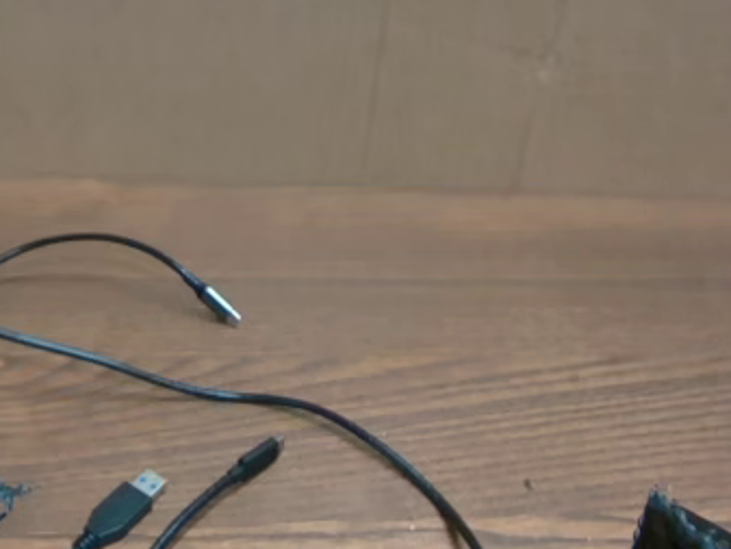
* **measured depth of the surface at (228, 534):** 29 cm
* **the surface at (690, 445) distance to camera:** 39 cm
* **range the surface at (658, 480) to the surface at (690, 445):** 4 cm
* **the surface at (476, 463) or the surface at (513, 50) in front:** the surface at (476, 463)
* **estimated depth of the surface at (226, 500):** 31 cm
